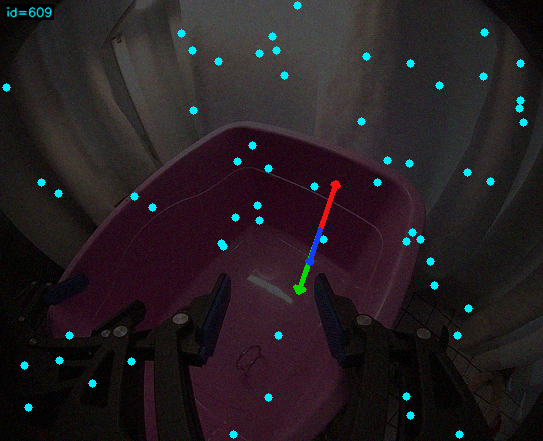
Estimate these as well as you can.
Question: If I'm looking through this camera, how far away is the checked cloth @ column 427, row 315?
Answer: 9.8 in

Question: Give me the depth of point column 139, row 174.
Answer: 17.2 in

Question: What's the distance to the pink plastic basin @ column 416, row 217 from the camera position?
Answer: 5.4 in

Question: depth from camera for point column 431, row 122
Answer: 4.7 in

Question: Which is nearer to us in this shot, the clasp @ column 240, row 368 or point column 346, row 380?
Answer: point column 346, row 380

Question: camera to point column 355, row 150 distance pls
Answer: 7.6 in

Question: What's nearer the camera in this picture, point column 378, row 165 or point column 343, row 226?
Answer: point column 378, row 165

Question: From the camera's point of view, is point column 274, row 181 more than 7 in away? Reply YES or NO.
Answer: YES

